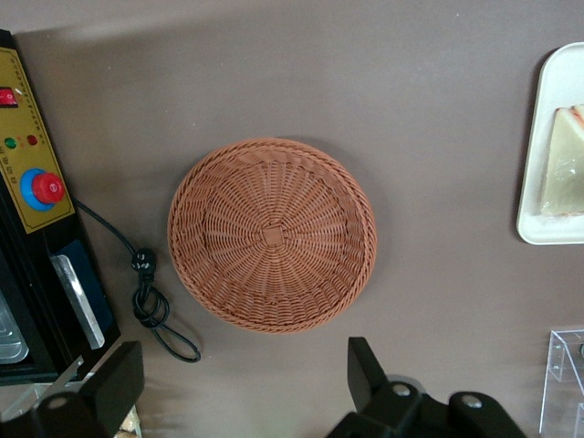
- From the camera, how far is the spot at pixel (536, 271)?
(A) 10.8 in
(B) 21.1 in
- (B) 21.1 in
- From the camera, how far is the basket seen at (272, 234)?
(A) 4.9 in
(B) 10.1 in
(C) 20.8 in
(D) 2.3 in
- (C) 20.8 in
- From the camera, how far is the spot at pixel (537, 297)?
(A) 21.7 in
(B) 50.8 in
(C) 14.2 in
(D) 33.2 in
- (A) 21.7 in
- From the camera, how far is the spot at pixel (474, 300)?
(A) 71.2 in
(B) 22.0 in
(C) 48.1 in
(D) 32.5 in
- (B) 22.0 in
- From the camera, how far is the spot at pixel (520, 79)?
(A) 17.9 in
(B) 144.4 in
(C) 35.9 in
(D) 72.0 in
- (A) 17.9 in
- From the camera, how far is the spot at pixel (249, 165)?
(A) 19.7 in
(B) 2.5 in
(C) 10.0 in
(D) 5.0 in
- (A) 19.7 in
